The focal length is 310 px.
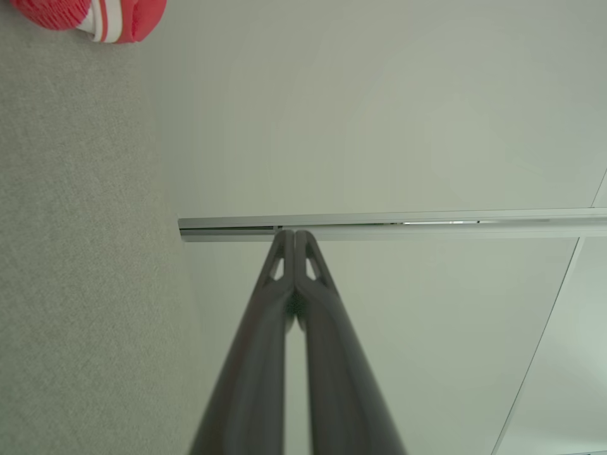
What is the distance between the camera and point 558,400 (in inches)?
39.79

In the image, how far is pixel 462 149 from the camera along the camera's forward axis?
670 millimetres

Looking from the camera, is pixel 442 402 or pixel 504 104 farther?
pixel 442 402

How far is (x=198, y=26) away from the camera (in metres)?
0.56

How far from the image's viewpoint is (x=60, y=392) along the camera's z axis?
7.55 inches

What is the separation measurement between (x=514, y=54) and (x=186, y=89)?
2.133 ft

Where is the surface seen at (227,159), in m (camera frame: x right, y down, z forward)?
(-0.165, -0.149, 0.674)

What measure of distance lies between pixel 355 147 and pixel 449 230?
320 mm

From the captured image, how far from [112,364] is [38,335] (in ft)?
0.27

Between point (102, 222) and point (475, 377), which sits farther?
point (475, 377)

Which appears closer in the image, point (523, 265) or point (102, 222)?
point (102, 222)

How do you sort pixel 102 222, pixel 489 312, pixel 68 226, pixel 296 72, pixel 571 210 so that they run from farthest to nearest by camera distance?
pixel 489 312 > pixel 571 210 > pixel 296 72 > pixel 102 222 > pixel 68 226

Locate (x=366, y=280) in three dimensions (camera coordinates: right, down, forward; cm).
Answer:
(16.6, 14.0, 82.5)

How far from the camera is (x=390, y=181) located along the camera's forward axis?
2.303 ft

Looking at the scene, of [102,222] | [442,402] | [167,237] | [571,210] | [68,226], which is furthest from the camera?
[442,402]

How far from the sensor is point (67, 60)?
0.21 metres

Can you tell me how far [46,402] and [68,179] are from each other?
0.14 m

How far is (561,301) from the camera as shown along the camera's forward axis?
842 mm

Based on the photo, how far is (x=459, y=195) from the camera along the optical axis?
719 mm

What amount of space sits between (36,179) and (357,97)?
56.7 centimetres

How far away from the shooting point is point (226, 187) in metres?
0.70

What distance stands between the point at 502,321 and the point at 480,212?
36.2cm

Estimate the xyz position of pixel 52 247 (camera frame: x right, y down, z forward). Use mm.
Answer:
(-158, 13, 191)
